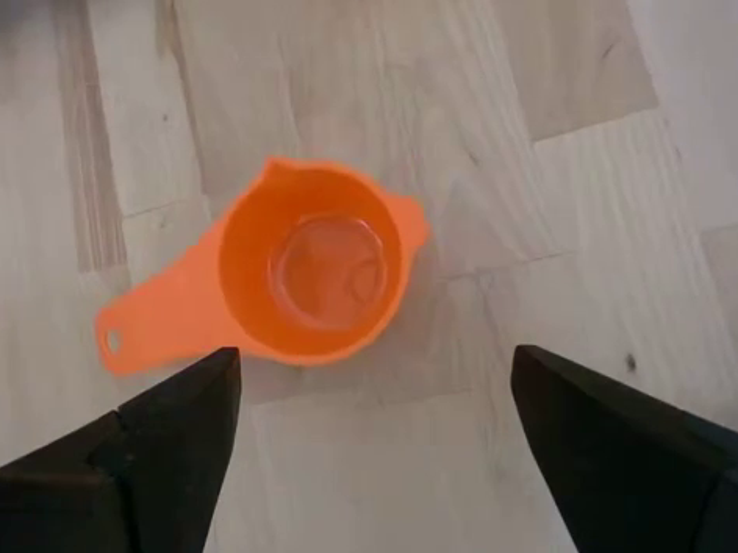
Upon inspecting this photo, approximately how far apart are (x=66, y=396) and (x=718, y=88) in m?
0.305

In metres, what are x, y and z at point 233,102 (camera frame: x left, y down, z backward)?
(0.063, -0.081, -0.230)

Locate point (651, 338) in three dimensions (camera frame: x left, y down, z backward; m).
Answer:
(-0.104, 0.023, -0.195)

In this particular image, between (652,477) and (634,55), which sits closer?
(652,477)

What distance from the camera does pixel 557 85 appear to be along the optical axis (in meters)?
0.209

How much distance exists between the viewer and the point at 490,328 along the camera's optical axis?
0.204 meters

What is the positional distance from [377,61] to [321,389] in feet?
0.471

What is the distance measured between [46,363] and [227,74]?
165 millimetres

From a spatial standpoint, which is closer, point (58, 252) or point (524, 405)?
point (524, 405)

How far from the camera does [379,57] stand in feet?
0.726

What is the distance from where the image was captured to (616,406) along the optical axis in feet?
0.256

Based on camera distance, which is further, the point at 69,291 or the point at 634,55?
the point at 69,291

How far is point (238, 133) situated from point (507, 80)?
11.8 centimetres

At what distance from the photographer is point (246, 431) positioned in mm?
215

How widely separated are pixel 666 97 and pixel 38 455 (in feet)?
0.752

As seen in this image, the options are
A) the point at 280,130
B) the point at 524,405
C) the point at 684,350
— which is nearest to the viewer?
the point at 524,405

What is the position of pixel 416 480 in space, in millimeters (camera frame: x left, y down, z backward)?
(-18, 81, -203)

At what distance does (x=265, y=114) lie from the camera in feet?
0.744

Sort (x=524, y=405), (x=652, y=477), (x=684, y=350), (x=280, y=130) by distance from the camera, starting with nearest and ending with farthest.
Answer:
(x=652, y=477), (x=524, y=405), (x=684, y=350), (x=280, y=130)

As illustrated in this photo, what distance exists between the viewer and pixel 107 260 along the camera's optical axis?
23.3 centimetres

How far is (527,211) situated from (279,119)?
0.375 ft

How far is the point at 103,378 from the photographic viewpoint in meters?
0.228

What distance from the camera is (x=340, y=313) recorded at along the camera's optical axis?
21.1cm
